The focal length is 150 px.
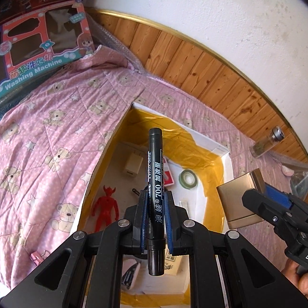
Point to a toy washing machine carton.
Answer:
[21,59]

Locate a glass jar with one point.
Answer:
(266, 142)

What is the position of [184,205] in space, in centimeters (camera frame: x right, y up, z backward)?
(6.9, -11.5, -31.1)

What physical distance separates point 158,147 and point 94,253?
0.103 metres

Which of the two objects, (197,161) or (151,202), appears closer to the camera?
(151,202)

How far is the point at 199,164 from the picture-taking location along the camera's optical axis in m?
0.337

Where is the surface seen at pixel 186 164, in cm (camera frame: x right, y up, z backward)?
(7.9, -2.7, -34.8)

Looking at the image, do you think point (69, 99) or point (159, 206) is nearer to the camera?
point (159, 206)

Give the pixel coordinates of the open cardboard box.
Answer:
(215,147)

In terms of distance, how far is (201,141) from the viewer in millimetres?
279

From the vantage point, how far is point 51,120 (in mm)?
288

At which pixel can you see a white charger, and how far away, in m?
(132,166), 0.292 m

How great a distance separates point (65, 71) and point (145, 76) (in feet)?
1.047

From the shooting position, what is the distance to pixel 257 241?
12.91 inches

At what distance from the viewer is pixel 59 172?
9.10 inches

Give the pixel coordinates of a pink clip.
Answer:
(35, 259)

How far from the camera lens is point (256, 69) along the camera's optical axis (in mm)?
415

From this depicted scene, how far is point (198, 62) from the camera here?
18.86 inches

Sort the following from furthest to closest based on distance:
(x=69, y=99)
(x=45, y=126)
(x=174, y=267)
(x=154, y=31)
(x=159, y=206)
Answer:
(x=154, y=31)
(x=69, y=99)
(x=45, y=126)
(x=174, y=267)
(x=159, y=206)

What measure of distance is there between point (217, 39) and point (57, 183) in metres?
0.657

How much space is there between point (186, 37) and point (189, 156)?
1.493ft

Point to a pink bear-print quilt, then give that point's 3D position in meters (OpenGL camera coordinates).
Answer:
[38, 142], at (-0.255, 0.027, -0.247)

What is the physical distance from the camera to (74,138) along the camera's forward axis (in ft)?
0.944
